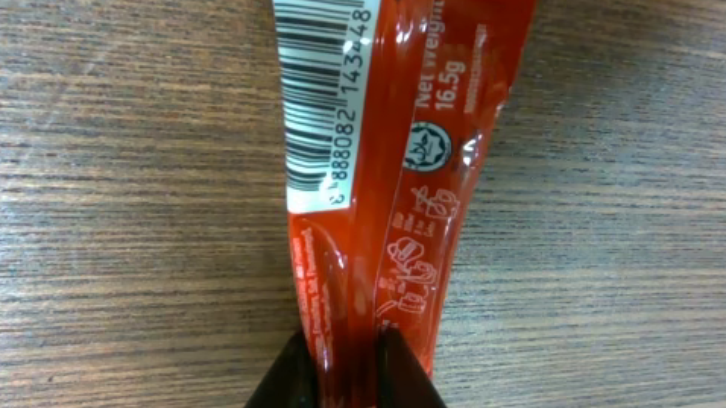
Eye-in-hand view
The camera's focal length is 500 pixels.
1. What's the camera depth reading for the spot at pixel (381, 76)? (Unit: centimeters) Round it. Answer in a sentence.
Along the camera's viewing axis, the spot at pixel (381, 76) is 7 cm out.
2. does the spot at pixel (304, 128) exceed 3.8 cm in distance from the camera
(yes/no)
yes
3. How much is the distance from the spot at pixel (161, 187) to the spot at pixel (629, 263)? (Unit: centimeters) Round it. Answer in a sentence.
Between the spot at pixel (161, 187) and the spot at pixel (629, 263), the distance is 10 cm.
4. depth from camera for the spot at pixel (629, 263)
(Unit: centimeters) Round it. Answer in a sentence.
In this image, the depth of the spot at pixel (629, 263) is roughly 11 cm.
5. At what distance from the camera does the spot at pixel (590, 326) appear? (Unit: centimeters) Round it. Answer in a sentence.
The photo places the spot at pixel (590, 326) at a depth of 12 cm.
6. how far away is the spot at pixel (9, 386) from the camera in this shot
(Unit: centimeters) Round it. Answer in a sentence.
From the lens, the spot at pixel (9, 386) is about 8 cm away.
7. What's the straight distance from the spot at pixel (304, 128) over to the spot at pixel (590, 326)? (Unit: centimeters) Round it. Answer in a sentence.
The actual distance between the spot at pixel (304, 128) and the spot at pixel (590, 326) is close to 9 cm.
